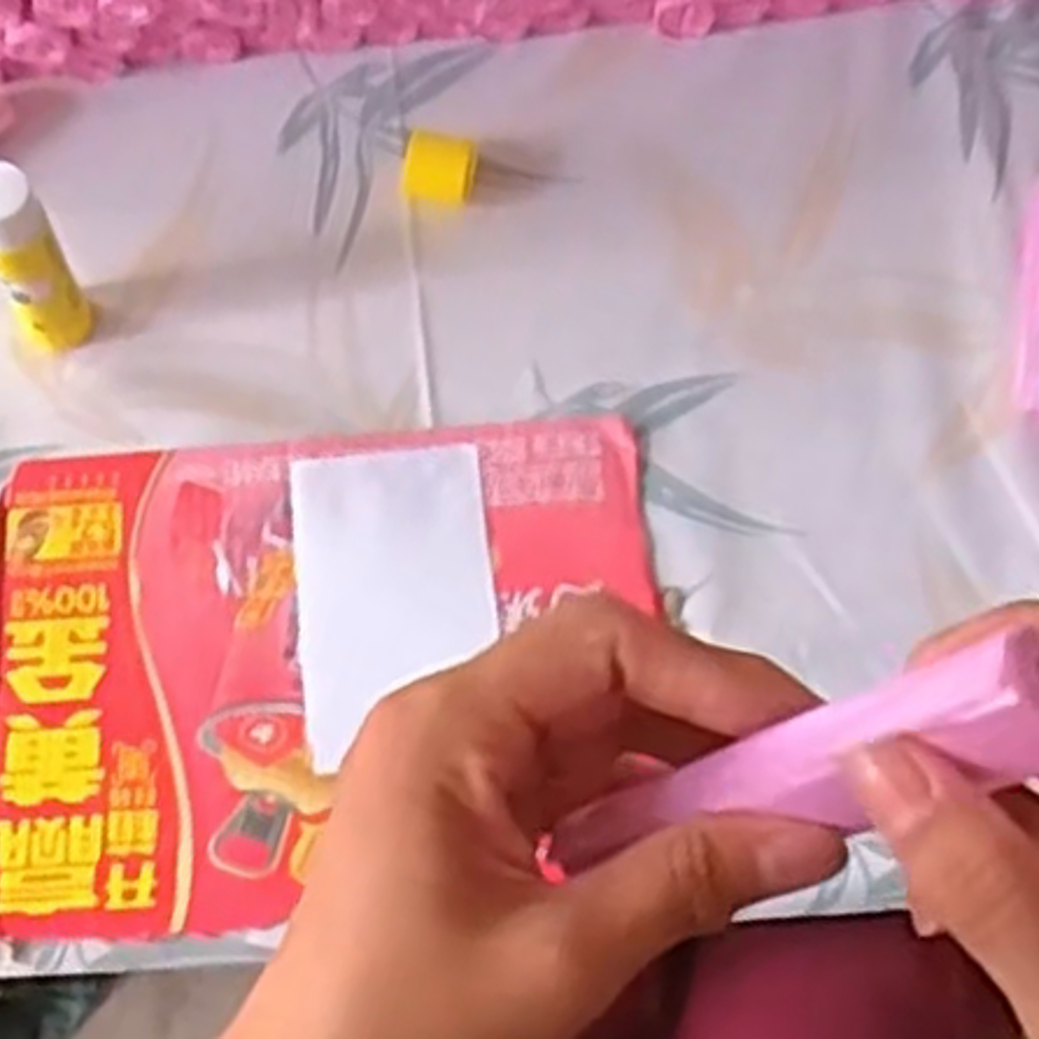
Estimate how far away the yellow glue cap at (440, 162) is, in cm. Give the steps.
Edges: (403, 160), (475, 177)
True size ≈ 3.5 cm
Apparent size = √((475 − 403)² + (177 − 160)²) = 74 px
Focal length ≈ 1530 px
Distance = focal length × true size ÷ apparent size = 1530 × 3.5 ÷ 74 = 72.4 cm
